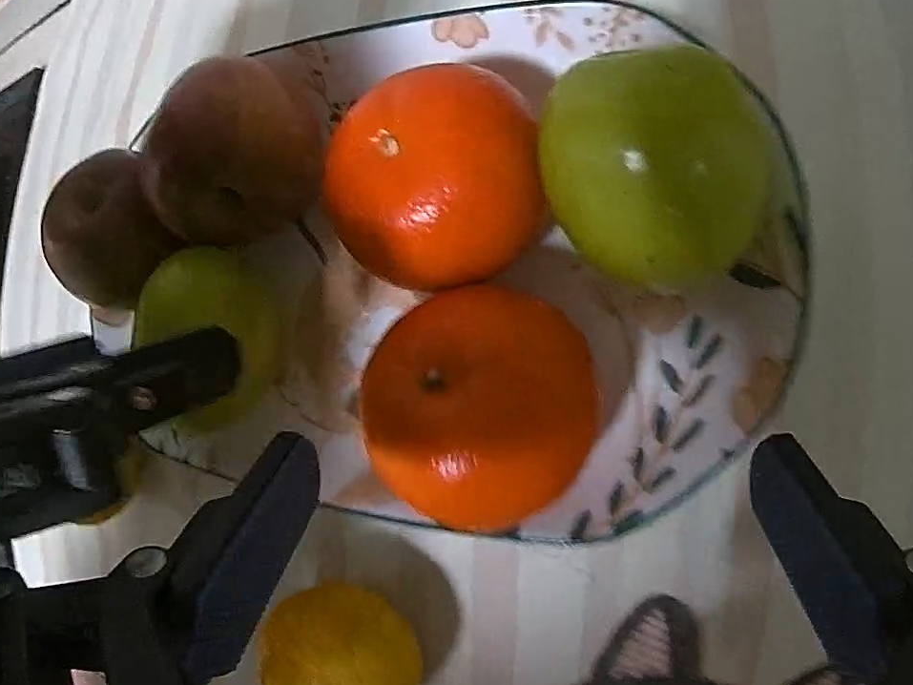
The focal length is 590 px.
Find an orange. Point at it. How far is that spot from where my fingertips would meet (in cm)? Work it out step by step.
Where the fingertips would meet: pixel (536, 441), depth ≈ 12.9 cm
Orange: pixel (480, 398), depth ≈ 12.8 cm
Ahead = object depth - fingertip depth = 12.8 - 12.9 = -0.1 cm
Right of the fingertips ≈ -1.2 cm
Down from the fingertips ≈ -1.0 cm
Distance = √(ahead² + right² + down²) = √((-0.1)² + (-1.2)² + (-1.0)²) = 1.6 cm
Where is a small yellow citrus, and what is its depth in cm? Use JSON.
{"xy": [342, 665], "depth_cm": 14.2}
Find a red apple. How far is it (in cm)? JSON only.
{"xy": [237, 135], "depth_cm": 15.7}
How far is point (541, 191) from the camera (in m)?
0.150
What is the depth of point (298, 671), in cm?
13.8
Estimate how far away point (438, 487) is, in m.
0.132
